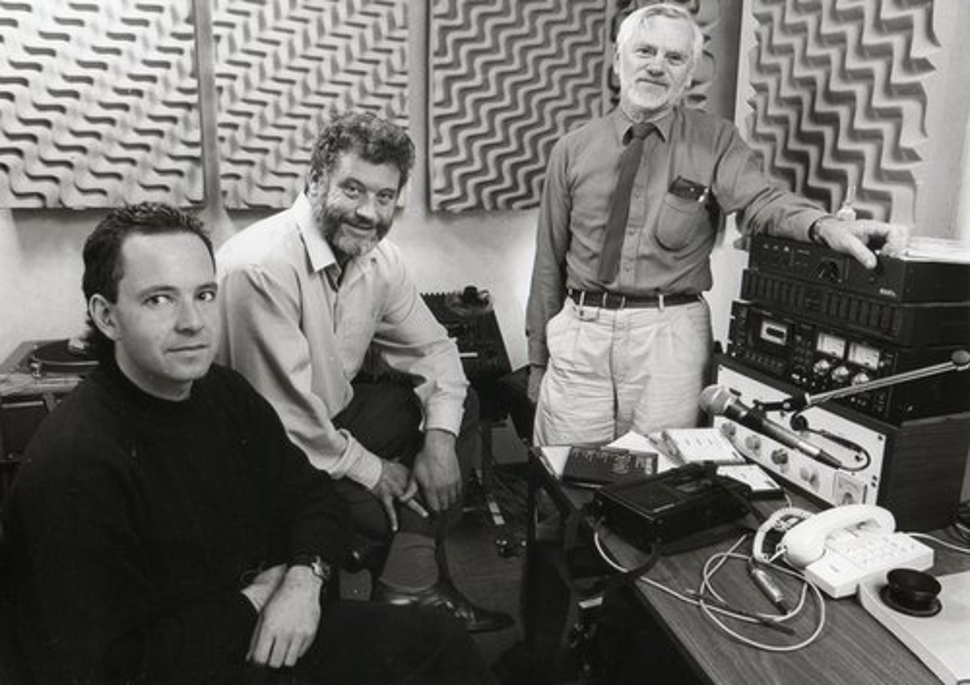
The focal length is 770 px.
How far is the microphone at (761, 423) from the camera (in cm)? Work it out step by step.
Opposite edges: (699, 404), (846, 467)
Real size parallel to the image plane ≈ 30.1 cm
Apparent size = sqrt((846 - 699)^2 + (467 - 404)^2) = 160 px
Distance from the camera = focal length * real size / apparent size = 770 * 30.1 / 160 = 144.9 cm
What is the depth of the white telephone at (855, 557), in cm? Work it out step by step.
Opposite edges: (778, 546), (933, 565)
Real size parallel to the image plane ≈ 27.2 cm
Apparent size = sqrt((933 - 778)^2 + (565 - 546)^2) = 156 px
Distance from the camera = focal length * real size / apparent size = 770 * 27.2 / 156 = 134.3 cm
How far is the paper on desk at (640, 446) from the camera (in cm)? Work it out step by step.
Opposite edges: (619, 437), (676, 467)
Real size parallel to the image plane ≈ 15.7 cm
Apparent size = sqrt((676 - 619)^2 + (467 - 437)^2) = 64 px
Distance from the camera = focal length * real size / apparent size = 770 * 15.7 / 64 = 188.9 cm
